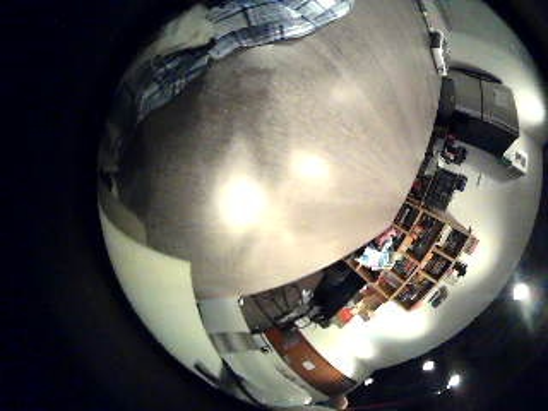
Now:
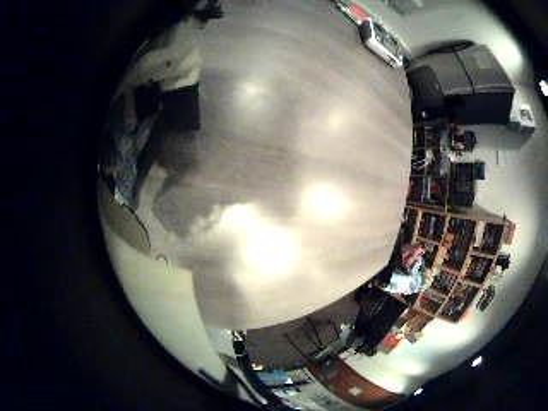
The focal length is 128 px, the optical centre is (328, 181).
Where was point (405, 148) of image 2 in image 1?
[427, 136]
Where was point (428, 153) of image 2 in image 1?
[423, 152]
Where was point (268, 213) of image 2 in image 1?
[376, 139]
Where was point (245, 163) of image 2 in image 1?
[379, 90]
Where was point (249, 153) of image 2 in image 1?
[383, 84]
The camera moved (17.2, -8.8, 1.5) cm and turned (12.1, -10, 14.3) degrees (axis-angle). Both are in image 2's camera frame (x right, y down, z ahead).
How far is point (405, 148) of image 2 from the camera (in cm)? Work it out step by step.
In image 1: (427, 136)
Lens distortion: too large to triangulate
Estimated depth ≈ 36.6 cm
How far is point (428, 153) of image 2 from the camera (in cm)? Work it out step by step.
In image 1: (423, 152)
Lens distortion: too large to triangulate
Estimated depth ≈ 142.9 cm
